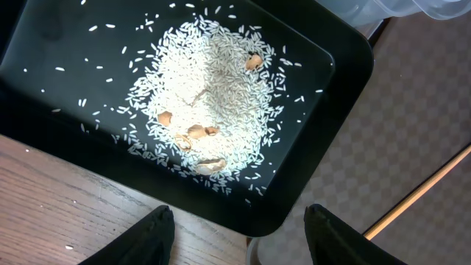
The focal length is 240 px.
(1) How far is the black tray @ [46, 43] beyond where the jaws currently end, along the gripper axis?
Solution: 0.128 meters
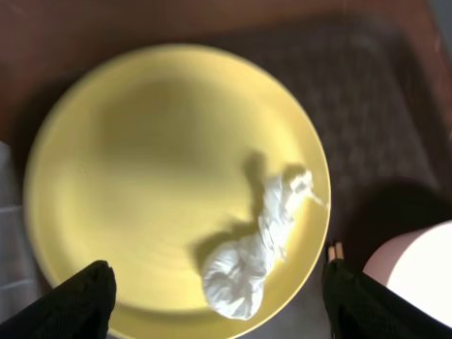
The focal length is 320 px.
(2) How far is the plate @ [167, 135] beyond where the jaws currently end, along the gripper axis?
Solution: 0.131 meters
